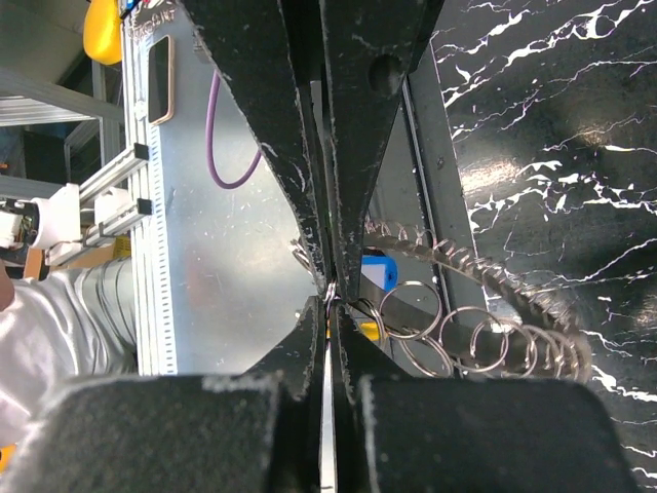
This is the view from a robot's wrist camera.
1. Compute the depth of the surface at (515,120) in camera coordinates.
It's about 0.357 metres away.
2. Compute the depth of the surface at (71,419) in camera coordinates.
It's about 0.032 metres away.
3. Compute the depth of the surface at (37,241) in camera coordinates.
It's about 0.839 metres away.
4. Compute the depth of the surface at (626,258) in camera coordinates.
It's about 0.303 metres away.
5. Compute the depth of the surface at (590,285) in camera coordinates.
It's about 0.316 metres away.
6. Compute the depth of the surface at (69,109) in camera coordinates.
It's about 2.061 metres away.
